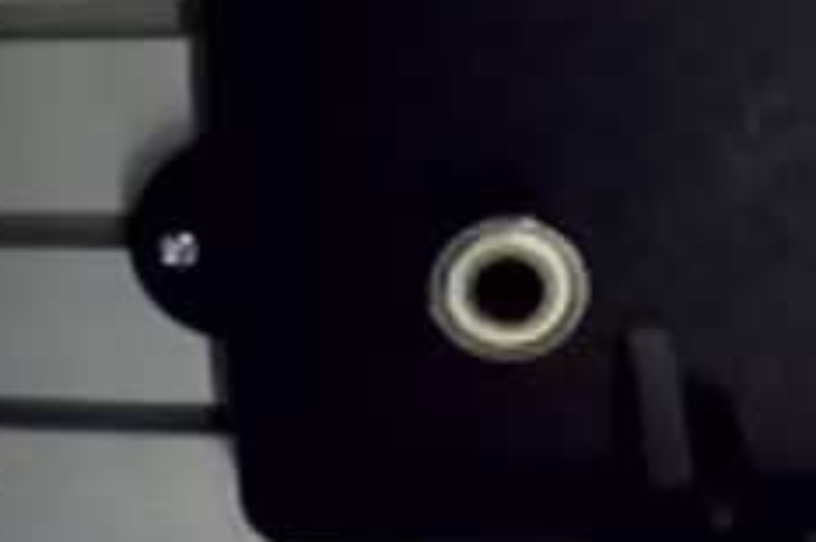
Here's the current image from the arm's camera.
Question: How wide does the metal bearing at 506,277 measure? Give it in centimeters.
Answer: Approximately 3.3 centimeters

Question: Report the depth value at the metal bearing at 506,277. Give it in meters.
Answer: Approximately 0.298 meters

